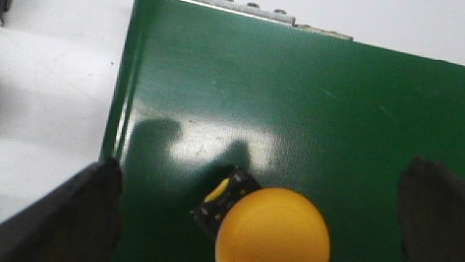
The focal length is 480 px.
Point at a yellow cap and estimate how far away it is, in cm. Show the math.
Pixel: (273, 236)
Edge pixels: (215, 249), (328, 249)
Apparent span = 328 - 215 = 113 px
Actual span ≈ 3.8 cm
Depth = focal length · actual span / apparent span = 480 · 3.8 / 113 = 16.1 cm
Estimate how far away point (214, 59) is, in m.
0.233
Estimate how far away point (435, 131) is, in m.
0.255
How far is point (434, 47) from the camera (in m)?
0.336
